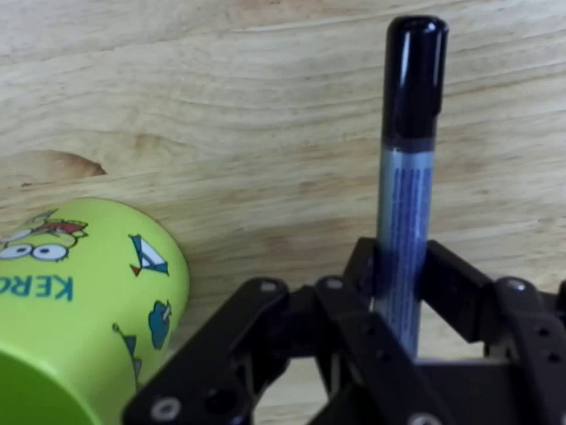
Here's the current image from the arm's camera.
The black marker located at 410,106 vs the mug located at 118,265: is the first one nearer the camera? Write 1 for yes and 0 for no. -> 1
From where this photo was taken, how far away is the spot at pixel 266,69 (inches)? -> 7.0in
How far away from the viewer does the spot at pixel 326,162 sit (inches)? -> 7.6in
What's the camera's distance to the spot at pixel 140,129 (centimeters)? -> 19.3cm
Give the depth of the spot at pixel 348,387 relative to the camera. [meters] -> 0.089m
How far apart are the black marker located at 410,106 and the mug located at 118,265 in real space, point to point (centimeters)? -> 12.3cm
